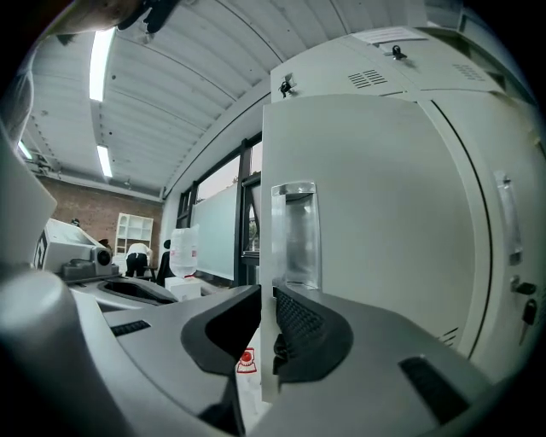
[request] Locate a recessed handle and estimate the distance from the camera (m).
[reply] (294, 235), 0.12 m
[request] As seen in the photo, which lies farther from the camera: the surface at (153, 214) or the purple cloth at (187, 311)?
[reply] Not in this picture
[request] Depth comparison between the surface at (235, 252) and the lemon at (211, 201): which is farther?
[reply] Lemon not visible
